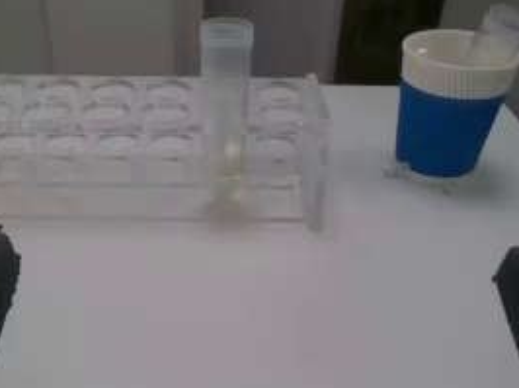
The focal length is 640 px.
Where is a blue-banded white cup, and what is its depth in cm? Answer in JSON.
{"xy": [453, 90], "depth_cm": 40.7}
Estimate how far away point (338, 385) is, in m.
0.308
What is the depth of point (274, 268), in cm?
37.8
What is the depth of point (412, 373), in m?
0.314
